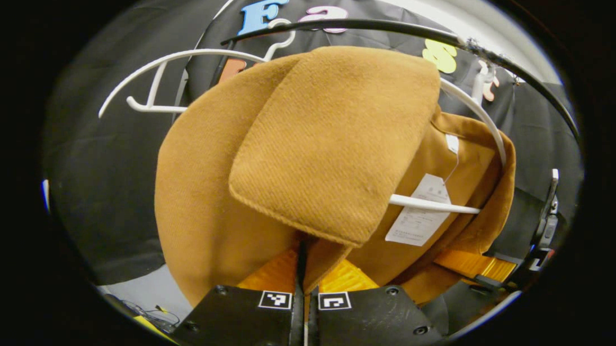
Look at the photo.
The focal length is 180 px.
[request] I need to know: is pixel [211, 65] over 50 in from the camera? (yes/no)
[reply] no
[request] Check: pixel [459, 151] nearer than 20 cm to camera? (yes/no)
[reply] yes
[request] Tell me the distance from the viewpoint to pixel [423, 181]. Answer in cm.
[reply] around 11.5 cm
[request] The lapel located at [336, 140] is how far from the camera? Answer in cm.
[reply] around 5.2 cm
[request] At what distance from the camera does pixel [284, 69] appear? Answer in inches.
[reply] around 2.4 in
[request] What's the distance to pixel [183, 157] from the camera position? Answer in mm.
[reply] around 70 mm
